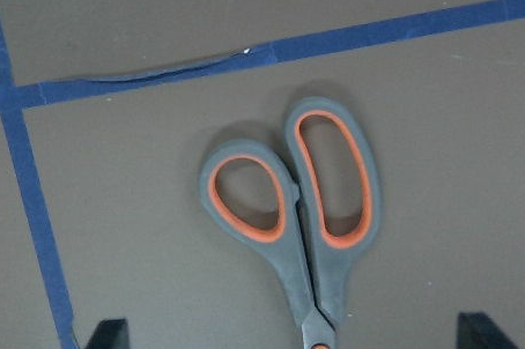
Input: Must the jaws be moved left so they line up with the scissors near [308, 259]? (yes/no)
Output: no
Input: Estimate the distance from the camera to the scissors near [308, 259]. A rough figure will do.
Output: 10 in
